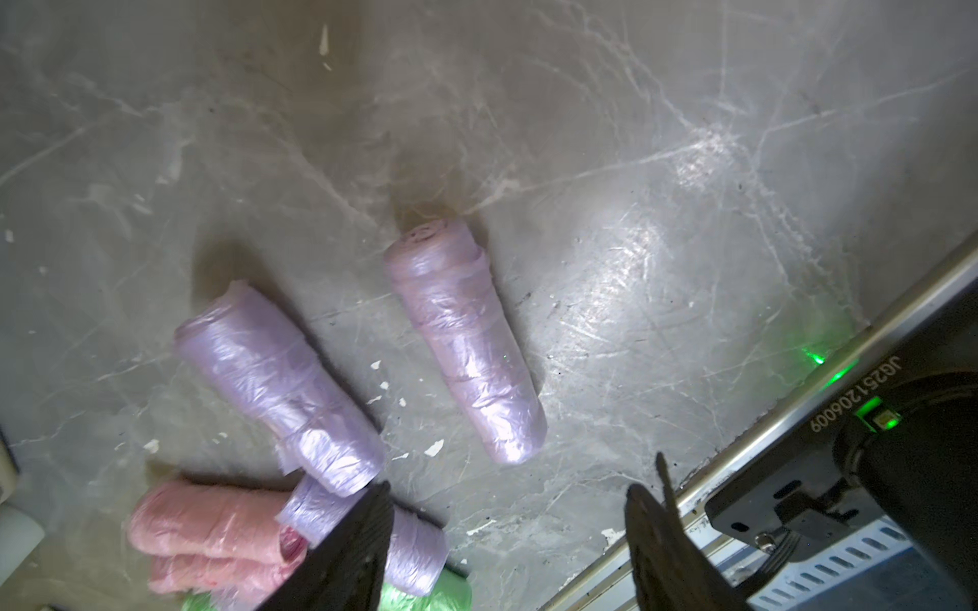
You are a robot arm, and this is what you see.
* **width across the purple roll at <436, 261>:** 31 millimeters
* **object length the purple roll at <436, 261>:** 102 millimeters
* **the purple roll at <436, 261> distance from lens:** 120 millimeters
